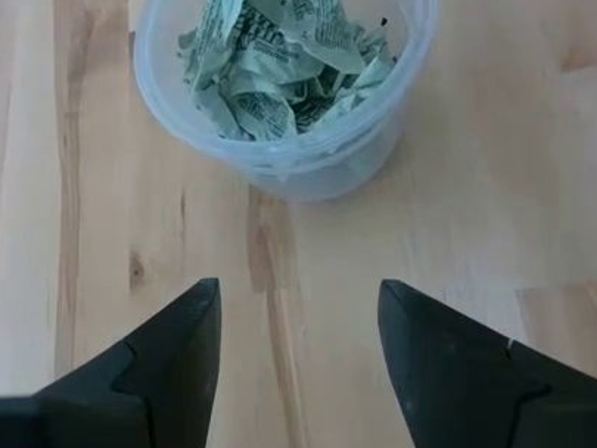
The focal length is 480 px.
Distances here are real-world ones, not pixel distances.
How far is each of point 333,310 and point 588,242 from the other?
0.106 metres

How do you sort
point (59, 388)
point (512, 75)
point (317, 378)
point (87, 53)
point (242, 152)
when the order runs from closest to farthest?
1. point (59, 388)
2. point (242, 152)
3. point (317, 378)
4. point (512, 75)
5. point (87, 53)

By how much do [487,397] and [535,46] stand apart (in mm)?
212

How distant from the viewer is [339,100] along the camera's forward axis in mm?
166

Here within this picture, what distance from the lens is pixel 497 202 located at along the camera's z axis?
21.3cm

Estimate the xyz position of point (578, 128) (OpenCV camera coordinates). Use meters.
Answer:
(0.120, -0.041, 0.215)

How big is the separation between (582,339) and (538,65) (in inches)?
4.82

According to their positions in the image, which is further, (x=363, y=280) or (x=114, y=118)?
(x=114, y=118)

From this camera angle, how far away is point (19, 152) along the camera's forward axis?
27.9 cm

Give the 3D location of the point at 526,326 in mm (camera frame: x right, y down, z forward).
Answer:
(89, 40, 196)

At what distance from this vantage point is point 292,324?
21.5cm

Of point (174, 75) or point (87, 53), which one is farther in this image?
point (87, 53)

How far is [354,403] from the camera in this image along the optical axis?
0.200 m

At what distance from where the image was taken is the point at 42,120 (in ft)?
0.930

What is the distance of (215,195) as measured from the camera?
0.242 meters

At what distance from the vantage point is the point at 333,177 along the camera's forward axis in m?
0.199

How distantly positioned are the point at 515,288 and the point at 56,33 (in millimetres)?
310

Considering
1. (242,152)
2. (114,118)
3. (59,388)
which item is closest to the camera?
(59,388)

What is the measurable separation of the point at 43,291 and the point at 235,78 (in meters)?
0.163

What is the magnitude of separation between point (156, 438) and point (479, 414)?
0.044 meters

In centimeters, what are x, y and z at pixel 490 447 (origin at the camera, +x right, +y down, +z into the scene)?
(2.6, 3.0, 6.7)

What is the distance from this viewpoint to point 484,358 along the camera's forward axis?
0.071 metres

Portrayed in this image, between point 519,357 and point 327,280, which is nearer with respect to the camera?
point 519,357
